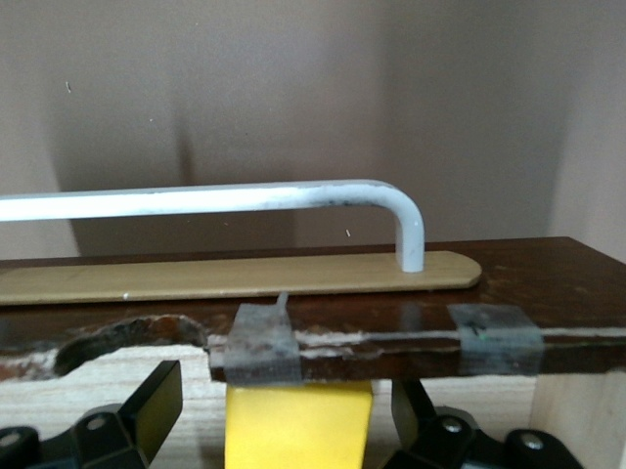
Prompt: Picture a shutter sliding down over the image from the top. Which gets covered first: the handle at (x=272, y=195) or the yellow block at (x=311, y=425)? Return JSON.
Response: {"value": "the handle"}

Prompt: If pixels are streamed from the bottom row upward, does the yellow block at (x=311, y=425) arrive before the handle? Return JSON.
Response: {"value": "yes"}

